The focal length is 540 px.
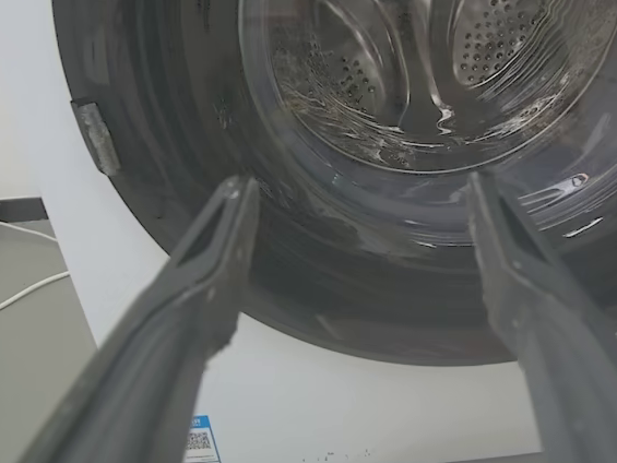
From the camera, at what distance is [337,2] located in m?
0.35

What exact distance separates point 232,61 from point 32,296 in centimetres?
76.3

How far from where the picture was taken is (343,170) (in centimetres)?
41.4

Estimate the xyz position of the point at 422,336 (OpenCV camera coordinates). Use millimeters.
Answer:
(87, 81, 419)

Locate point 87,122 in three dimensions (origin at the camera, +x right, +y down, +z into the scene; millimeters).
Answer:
(-127, -63, 320)

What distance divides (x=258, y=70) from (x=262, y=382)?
0.937 ft

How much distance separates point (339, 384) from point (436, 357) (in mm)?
114

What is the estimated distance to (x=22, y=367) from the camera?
82.2 centimetres

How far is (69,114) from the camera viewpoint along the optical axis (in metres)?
0.35

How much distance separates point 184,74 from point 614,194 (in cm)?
30.7

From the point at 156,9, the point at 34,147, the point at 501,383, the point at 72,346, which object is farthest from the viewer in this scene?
the point at 72,346

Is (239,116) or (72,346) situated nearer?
(239,116)

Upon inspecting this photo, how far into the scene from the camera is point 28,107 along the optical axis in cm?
35.4

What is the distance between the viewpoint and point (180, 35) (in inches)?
12.13

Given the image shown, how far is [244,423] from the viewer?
0.54 metres

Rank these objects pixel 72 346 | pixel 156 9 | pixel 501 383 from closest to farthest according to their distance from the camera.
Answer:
pixel 156 9 < pixel 501 383 < pixel 72 346

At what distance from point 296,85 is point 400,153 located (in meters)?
0.11

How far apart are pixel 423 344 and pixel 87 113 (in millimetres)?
285

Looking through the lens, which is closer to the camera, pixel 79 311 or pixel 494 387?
pixel 494 387

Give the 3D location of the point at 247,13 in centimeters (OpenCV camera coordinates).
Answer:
(-3.9, -13.4, 32.3)

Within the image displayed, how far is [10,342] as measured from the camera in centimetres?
86.5

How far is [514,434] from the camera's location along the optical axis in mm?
555
